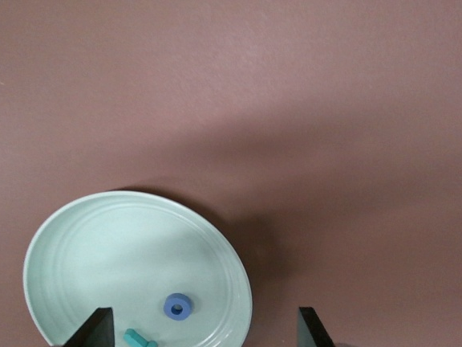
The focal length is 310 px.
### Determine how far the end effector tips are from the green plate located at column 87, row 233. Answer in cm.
Looks like 15.4 centimetres.

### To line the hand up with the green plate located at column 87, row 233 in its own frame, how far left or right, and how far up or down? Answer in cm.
Move 11.0 centimetres left and 2.1 centimetres up.

